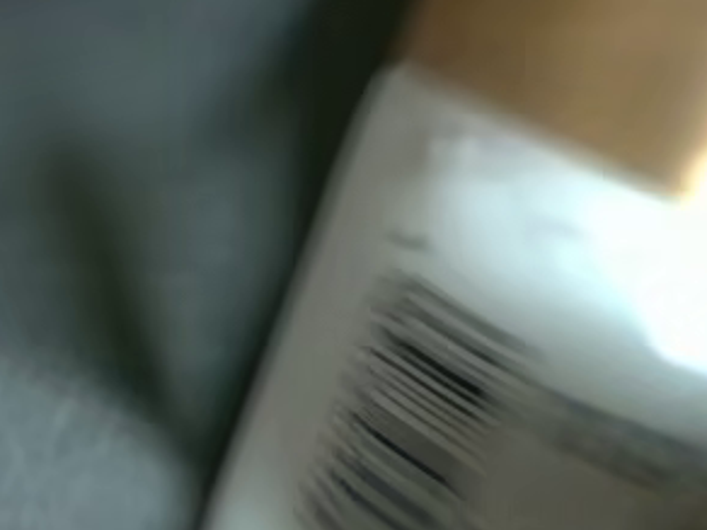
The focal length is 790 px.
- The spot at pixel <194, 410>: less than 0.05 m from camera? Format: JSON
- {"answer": false}
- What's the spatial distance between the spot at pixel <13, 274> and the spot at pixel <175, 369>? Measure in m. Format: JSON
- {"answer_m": 0.022}
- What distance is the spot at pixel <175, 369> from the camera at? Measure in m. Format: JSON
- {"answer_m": 0.104}
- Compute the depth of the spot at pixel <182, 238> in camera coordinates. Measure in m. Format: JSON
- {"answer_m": 0.097}
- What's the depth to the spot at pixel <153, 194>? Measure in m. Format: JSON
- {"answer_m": 0.094}
